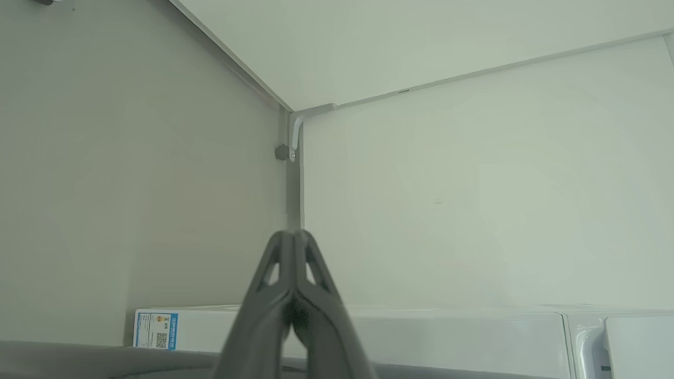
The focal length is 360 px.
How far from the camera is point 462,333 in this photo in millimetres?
421

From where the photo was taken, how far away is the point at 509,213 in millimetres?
869

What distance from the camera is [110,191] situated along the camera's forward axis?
62.3 centimetres

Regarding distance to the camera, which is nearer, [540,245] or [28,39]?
[28,39]

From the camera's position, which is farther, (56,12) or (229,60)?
(229,60)

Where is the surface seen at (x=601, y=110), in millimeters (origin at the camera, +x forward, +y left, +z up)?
(855, -583, 174)

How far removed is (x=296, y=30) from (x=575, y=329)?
0.789 meters

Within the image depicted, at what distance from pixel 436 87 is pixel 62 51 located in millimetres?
875

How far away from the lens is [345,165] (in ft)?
3.477

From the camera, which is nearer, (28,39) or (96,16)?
(28,39)

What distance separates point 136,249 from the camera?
2.155 feet

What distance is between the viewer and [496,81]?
0.964 m

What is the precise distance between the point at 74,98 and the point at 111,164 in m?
0.134

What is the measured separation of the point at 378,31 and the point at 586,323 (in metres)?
0.710

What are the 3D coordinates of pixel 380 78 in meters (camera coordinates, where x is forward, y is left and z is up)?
(1.013, -0.119, 0.305)

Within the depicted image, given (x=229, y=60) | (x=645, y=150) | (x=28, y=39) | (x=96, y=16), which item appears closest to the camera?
(x=28, y=39)

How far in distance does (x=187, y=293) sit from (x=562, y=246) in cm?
81.2

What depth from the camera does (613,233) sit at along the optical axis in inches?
31.08

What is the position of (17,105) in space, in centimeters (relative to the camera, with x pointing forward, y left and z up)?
(49.4, 49.7, 13.1)

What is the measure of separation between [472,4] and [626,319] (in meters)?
0.659

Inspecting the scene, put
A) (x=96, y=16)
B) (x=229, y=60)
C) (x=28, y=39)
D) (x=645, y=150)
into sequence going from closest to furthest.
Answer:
(x=28, y=39) → (x=96, y=16) → (x=645, y=150) → (x=229, y=60)

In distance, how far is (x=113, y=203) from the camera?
0.625 meters

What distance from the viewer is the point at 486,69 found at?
37.85 inches
